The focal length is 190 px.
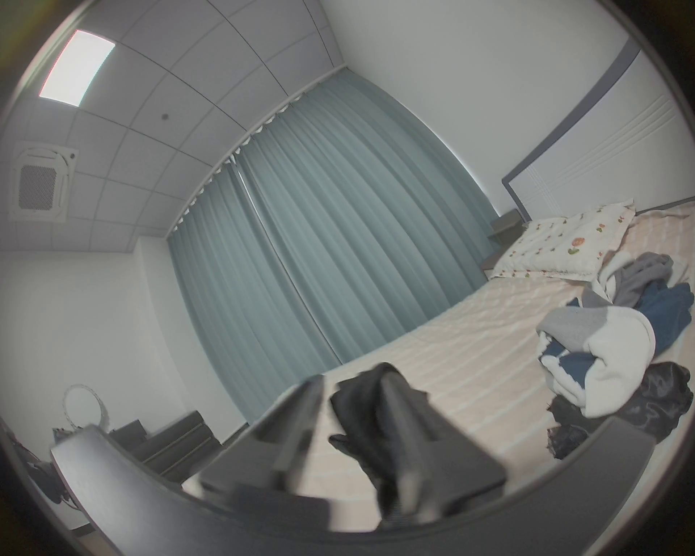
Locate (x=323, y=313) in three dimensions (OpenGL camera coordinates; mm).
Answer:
(-197, -294, -1534)

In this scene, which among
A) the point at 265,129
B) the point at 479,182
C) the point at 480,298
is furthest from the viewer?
the point at 265,129

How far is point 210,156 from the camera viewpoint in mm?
1649

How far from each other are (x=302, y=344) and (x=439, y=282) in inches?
48.93

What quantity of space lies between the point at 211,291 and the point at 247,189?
3.950 ft

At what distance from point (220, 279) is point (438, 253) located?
2.146 m

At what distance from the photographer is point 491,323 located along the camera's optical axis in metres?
0.558

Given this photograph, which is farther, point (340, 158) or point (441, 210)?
point (340, 158)

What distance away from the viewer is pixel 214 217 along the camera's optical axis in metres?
1.840

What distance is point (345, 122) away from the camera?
1.442 metres

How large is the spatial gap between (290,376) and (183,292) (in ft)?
6.083

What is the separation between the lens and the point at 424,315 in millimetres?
1336

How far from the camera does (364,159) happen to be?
4.633ft

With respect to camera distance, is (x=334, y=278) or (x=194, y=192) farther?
(x=194, y=192)

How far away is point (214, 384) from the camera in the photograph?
5.902ft

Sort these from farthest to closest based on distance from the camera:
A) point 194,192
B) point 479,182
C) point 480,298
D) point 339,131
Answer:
point 194,192 → point 339,131 → point 479,182 → point 480,298

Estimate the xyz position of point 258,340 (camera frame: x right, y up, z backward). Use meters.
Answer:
(-0.874, -0.618, -1.711)

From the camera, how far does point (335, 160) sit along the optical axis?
1473mm

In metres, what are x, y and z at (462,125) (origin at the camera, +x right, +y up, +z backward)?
(0.764, 1.008, -0.895)

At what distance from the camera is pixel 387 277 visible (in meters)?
1.399

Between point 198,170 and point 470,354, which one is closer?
point 470,354

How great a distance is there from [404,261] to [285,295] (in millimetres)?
1038

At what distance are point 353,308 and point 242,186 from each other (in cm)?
170.3
